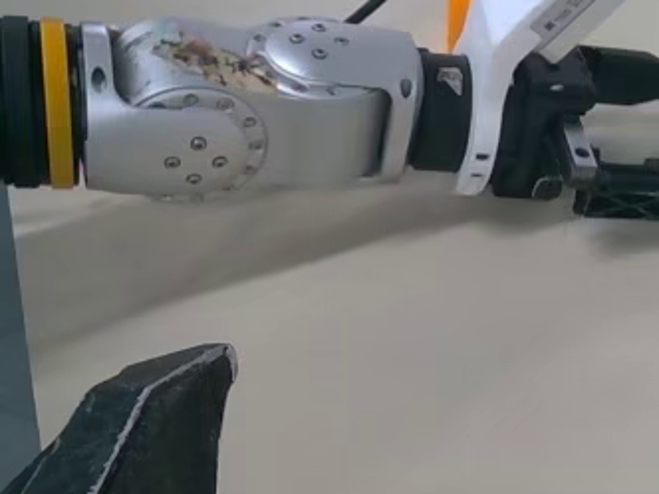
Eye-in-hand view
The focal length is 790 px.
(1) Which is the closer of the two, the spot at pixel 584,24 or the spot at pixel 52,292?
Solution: Between the spot at pixel 584,24 and the spot at pixel 52,292, the lens is nearest to the spot at pixel 584,24.
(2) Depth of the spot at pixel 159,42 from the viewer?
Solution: From where the picture was taken, the spot at pixel 159,42 is about 10.9 inches away.
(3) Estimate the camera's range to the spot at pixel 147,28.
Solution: The distance between the lens and the spot at pixel 147,28 is 11.0 inches.
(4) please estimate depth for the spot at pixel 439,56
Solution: Seen from the camera, the spot at pixel 439,56 lies at a depth of 11.9 inches.
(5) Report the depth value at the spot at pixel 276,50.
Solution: The distance between the lens and the spot at pixel 276,50 is 11.2 inches.
